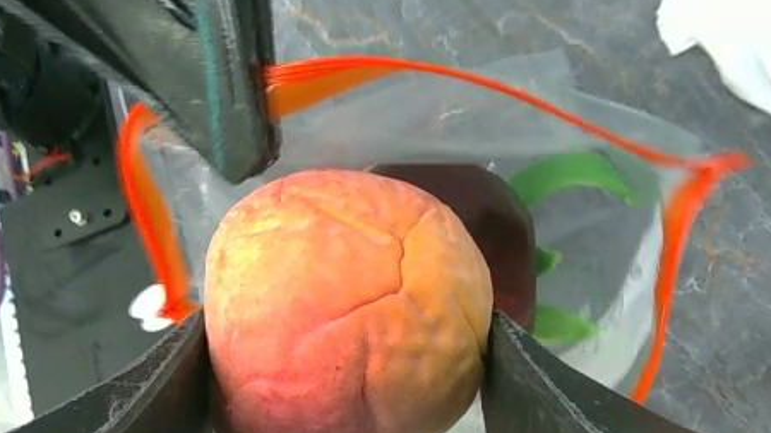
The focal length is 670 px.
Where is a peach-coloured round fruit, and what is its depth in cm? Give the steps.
Pixel: (350, 288)
Opposite edges: (208, 337), (491, 306)
Span in pixels = sqrt((491 - 208)^2 + (337 - 306)^2) = 285 px
Real span: about 5.5 cm
Distance from the camera = focal length * real span / span in pixels = 670 * 5.5 / 285 = 12.9 cm
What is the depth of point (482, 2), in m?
0.431
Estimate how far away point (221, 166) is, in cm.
15.5
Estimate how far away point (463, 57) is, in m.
0.426
